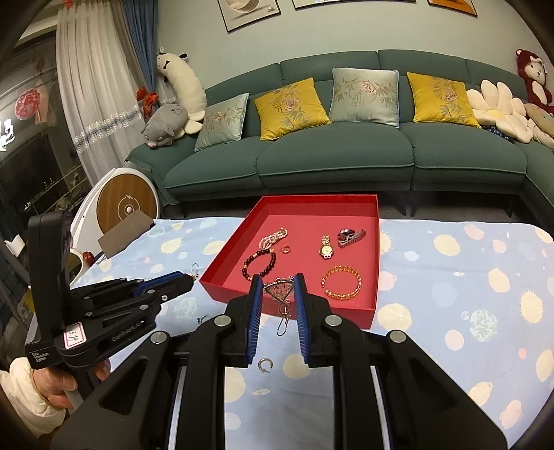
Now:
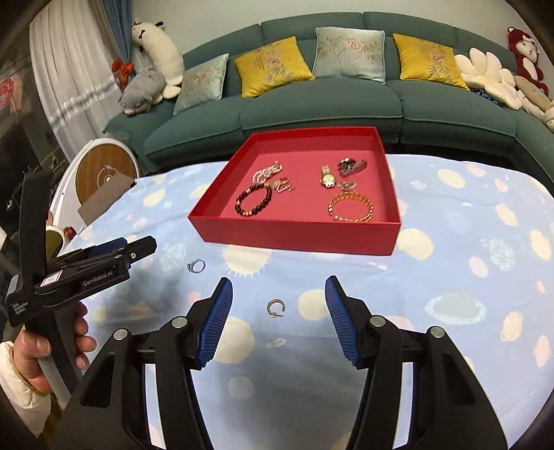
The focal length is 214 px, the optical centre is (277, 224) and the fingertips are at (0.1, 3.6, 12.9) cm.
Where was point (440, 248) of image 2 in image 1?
[418, 322]
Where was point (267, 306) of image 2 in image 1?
[258, 362]
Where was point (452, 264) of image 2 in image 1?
[428, 337]
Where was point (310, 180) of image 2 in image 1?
[310, 248]
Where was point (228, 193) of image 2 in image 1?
[237, 255]
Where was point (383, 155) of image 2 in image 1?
[379, 228]
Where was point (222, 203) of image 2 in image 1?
[231, 265]
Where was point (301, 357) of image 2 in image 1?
[280, 405]
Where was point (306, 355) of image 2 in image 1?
[285, 404]
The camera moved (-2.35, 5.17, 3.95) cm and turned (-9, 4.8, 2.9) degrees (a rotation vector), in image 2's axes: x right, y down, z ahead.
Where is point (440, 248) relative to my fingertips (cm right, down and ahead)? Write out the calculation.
In image 1: (418, 322)
Lens distortion: large, but it has little effect on this depth
With the camera's turn undone = (418, 322) rotated by (9, -4.8, -2.9) degrees = (391, 274)
Disparity in x = 391 - 440 = -49 px
Pixels from centre = 391 - 277 = 114 px
Depth = (focal length * move right - pixels from centre * move ahead) / disparity = (214 * (-2.35) - 114 * 3.95) / (-49) = (-502.9 - 450.3) / (-49) = -953.2 / (-49) = 19.5 cm
Right of the camera ~ 19.1 cm
Down from the camera ~ 2.8 cm
Offset = (right, down, depth) - fingertips = (19.1, 2.8, 19.5) - (0.1, 3.6, 12.9) = (19.0, -0.8, 6.6) cm
Between the fingers? no
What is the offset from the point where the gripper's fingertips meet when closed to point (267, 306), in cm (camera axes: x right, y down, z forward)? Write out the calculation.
In image 1: (258, 362)
Lens distortion: too large to triangulate
Estimated depth ~ 19.9 cm
Right of the camera ~ -1.0 cm
Down from the camera ~ 8.0 cm
Offset = (right, down, depth) - fingertips = (-1.0, 8.0, 19.9) - (0.1, 3.6, 12.9) = (-1.1, 4.4, 7.0) cm
Between the fingers? no
